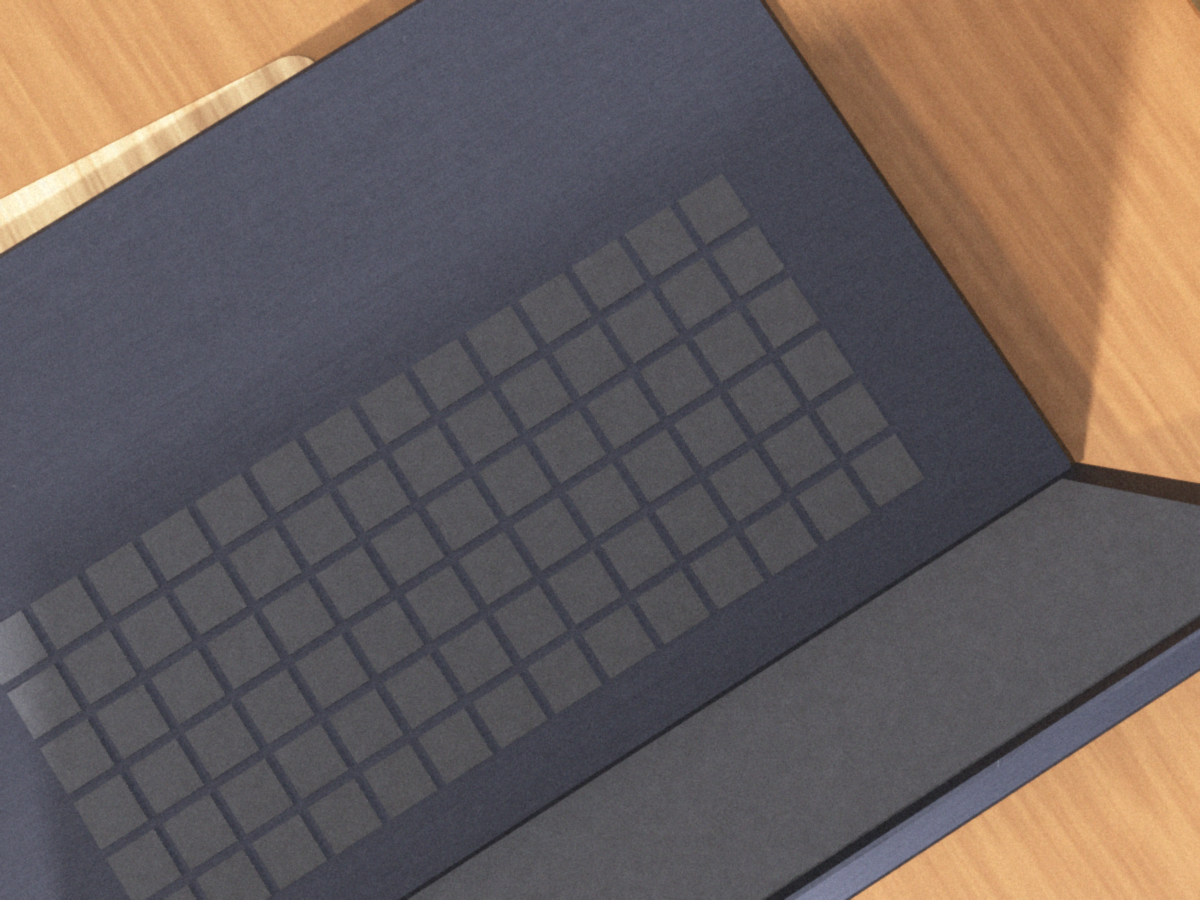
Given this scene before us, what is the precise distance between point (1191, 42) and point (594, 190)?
0.634ft

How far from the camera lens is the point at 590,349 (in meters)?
0.79

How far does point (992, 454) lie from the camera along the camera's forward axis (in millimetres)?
787

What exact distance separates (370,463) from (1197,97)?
0.28 metres

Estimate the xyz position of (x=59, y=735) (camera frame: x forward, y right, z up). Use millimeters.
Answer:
(774, -159, -84)

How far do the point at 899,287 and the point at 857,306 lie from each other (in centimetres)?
1.4

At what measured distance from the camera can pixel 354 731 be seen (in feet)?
2.54

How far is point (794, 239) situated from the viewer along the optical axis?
79.7 centimetres

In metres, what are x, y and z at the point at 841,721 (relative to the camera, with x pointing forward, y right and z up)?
(0.669, 0.061, -0.069)

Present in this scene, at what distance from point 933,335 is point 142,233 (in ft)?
0.79

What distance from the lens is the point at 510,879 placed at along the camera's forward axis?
71.2 cm

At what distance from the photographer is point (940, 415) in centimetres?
78.9

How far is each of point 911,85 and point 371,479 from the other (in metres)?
0.21

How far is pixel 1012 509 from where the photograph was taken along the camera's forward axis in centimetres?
77.9

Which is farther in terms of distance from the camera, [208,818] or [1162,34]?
[1162,34]

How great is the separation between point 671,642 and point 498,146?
0.16 m

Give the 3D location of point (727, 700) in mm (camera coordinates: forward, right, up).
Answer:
(759, 37, -72)

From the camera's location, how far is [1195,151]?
2.672 ft

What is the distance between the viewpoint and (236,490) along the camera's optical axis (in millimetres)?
784
